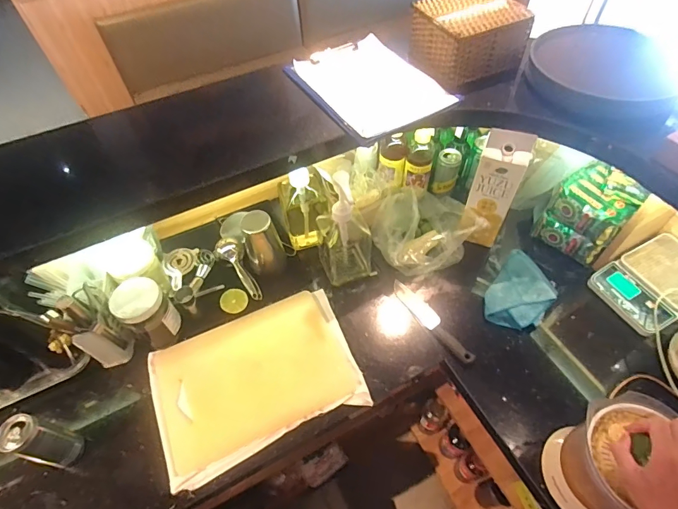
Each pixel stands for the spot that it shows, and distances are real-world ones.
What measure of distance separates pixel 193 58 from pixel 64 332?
171.6cm

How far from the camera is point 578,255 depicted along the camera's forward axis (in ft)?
2.802

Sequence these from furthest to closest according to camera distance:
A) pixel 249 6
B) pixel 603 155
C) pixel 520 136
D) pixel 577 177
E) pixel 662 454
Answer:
1. pixel 249 6
2. pixel 577 177
3. pixel 520 136
4. pixel 603 155
5. pixel 662 454

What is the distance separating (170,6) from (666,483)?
2195 mm

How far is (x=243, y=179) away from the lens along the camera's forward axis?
2.177ft

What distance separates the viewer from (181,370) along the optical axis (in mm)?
769

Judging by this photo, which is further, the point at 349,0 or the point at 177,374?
the point at 349,0

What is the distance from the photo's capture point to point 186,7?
1.780 m

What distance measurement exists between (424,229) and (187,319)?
57.2 cm

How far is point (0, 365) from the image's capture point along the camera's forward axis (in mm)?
733

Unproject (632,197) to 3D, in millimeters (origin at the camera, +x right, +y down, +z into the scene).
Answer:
(567, -109, 754)

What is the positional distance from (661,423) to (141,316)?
801 mm

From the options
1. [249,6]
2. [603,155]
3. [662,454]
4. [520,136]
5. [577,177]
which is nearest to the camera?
[662,454]

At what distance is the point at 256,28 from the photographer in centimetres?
194.7

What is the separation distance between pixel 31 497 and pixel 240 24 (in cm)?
198.7

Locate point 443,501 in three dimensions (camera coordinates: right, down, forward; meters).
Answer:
(0.334, 0.787, 1.238)

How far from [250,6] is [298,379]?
6.067 feet

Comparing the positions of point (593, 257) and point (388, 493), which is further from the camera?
point (388, 493)

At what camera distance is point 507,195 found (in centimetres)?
78.6

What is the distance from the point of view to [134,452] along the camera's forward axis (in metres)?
0.686

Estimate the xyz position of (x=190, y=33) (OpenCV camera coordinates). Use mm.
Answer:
(-706, -1047, 1851)

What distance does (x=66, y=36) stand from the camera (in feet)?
5.252

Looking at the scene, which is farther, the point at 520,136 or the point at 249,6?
the point at 249,6
